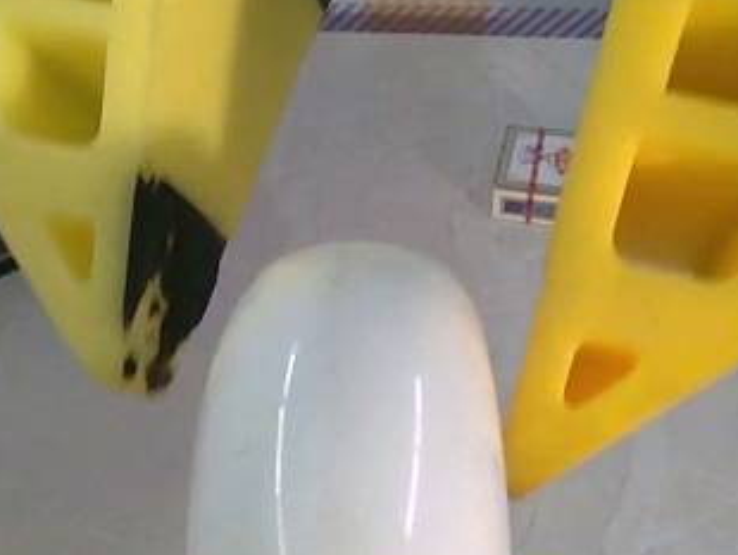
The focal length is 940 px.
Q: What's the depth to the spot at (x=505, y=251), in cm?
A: 44.2 centimeters
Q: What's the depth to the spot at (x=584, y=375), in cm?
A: 7.7 centimeters
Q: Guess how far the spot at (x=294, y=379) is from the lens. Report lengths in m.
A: 0.058 meters
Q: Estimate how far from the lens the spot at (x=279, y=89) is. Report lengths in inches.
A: 4.5 inches
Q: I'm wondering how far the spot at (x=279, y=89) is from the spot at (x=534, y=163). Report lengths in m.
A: 0.365 meters
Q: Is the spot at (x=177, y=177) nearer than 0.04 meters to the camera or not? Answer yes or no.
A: no
